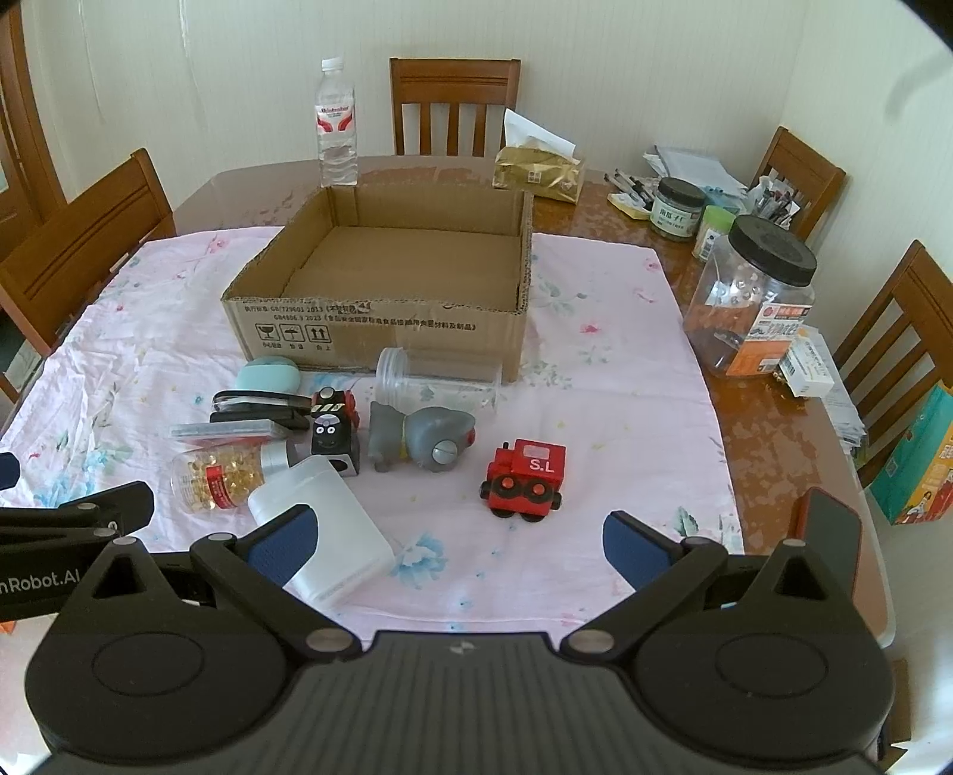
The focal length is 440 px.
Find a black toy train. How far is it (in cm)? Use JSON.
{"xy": [338, 433], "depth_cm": 28.2}
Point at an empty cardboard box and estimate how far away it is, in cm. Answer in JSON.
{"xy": [381, 334], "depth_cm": 33.5}
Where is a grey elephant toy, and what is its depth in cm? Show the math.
Pixel: (420, 439)
Opposite edges: (369, 436), (473, 441)
Size in pixels = sqrt((473 - 369)^2 + (441 - 436)^2) = 104 px
Actual size ≈ 6.9 cm
Depth = focal length * actual size / size in pixels = 440 * 6.9 / 104 = 29.2 cm
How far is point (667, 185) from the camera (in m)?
0.511
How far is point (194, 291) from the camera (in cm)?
45.0
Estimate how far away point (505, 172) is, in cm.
59.7
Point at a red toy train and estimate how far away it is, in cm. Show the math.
Pixel: (528, 476)
Opposite edges: (486, 475), (561, 485)
Size in pixels = sqrt((561 - 486)^2 + (485 - 475)^2) = 76 px
Actual size ≈ 5.0 cm
Depth = focal length * actual size / size in pixels = 440 * 5.0 / 76 = 28.9 cm
